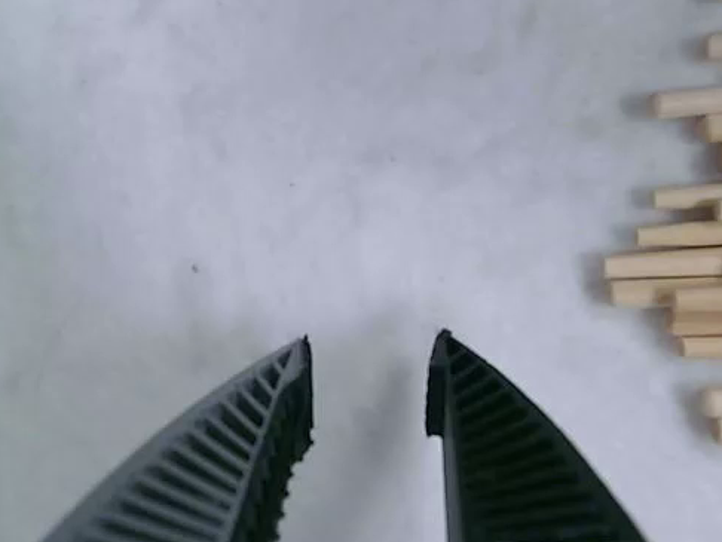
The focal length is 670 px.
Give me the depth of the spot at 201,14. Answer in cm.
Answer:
Its depth is about 13.7 cm.
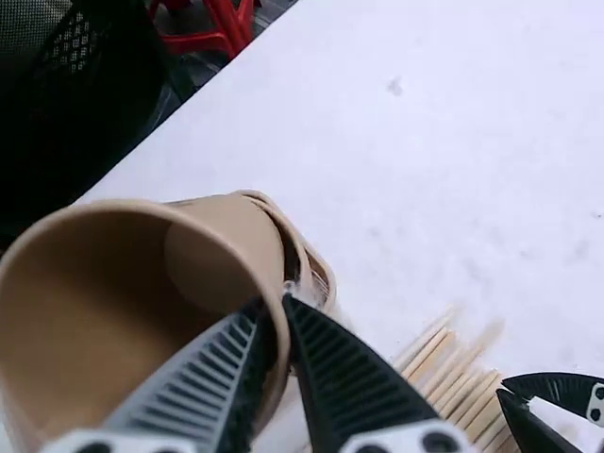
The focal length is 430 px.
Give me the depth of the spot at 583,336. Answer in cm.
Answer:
Its depth is about 28.8 cm.
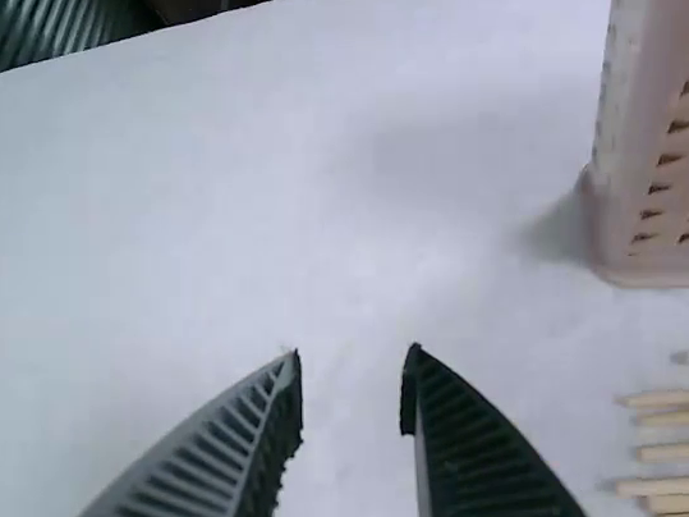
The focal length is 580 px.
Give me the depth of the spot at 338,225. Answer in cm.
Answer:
Its depth is about 28.2 cm.
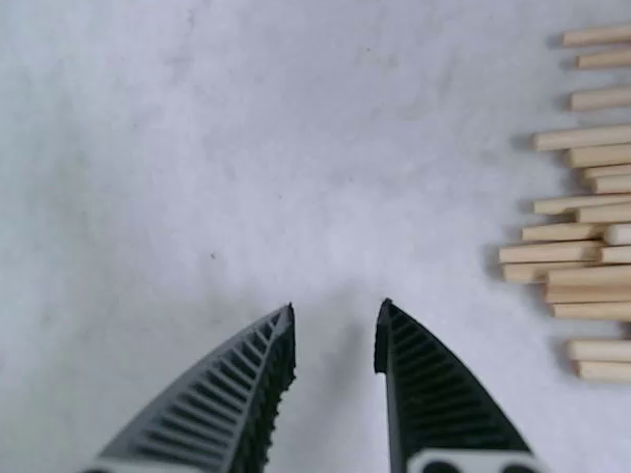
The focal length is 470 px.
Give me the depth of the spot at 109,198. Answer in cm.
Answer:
Its depth is about 14.1 cm.
